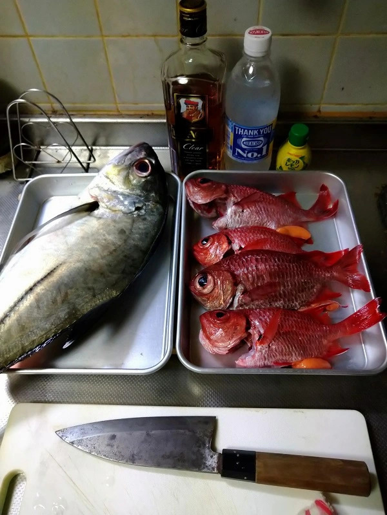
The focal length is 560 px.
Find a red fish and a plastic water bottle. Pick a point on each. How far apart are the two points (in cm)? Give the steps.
Red fish: pixel (276, 279), depth ~ 60.6 cm
Plastic water bottle: pixel (252, 105), depth ~ 67.3 cm
Offset across the image ~ 20.8 cm
Depth offset = 67.3 - 60.6 = 6.7 cm
Total distance = sqrt(offset across the image**2 + depth offset**2) = sqrt(20.8**2 + 6.7**2) = 21.9 cm
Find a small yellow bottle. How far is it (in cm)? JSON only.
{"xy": [295, 150], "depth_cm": 68.7}
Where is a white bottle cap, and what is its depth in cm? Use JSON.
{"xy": [257, 41], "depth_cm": 58.9}
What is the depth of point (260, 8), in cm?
62.3
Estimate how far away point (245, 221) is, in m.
0.664
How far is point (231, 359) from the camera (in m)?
0.586
